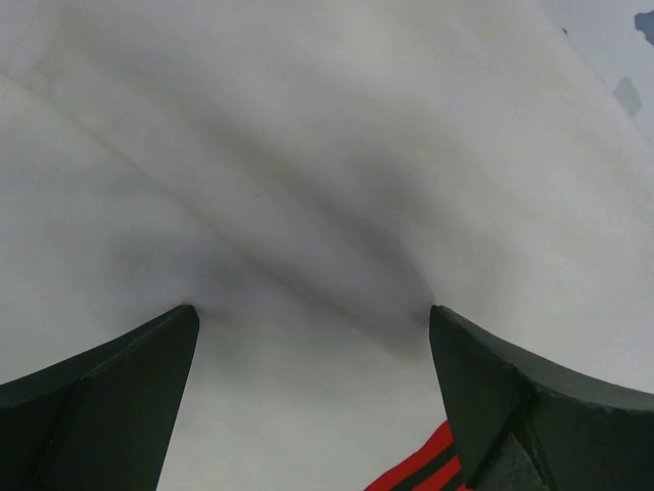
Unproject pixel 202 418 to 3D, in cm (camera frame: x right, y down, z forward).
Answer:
(-5.5, 7.2, 16.8)

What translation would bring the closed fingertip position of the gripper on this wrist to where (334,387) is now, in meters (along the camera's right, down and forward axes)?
(0.009, 0.033, 0.017)

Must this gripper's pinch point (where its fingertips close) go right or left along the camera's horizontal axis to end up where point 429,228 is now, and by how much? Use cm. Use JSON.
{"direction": "right", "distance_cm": 4.3}

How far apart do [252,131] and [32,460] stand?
0.329 feet

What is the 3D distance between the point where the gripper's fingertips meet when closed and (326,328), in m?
0.01

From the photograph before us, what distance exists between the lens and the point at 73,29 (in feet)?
0.38

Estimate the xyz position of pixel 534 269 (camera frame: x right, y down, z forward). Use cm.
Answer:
(7.8, 0.8, 15.3)

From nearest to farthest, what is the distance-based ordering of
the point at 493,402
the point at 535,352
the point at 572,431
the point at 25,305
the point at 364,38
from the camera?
the point at 572,431 → the point at 493,402 → the point at 364,38 → the point at 25,305 → the point at 535,352

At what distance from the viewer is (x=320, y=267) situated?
0.15m

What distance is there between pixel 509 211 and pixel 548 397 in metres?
0.09

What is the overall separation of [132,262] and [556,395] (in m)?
0.14

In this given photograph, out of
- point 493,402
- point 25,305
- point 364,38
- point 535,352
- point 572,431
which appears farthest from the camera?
point 535,352

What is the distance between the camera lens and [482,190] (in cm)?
14.1

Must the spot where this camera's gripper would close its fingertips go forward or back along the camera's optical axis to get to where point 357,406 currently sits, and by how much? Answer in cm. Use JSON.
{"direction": "forward", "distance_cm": 2.2}

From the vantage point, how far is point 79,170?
5.14 inches

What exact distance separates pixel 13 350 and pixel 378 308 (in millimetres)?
141

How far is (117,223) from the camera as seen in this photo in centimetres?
13.7

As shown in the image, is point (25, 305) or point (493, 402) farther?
point (25, 305)

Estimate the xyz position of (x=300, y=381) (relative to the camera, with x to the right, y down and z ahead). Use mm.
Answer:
(-13, 54, 164)

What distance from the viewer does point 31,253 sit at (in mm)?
139

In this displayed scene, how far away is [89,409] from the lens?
81 mm

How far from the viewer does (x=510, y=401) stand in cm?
8.3

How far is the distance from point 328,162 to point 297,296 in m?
0.05

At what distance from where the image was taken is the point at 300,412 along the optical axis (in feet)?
0.56

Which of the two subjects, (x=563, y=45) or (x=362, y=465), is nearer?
(x=563, y=45)

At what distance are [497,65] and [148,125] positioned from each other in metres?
0.11
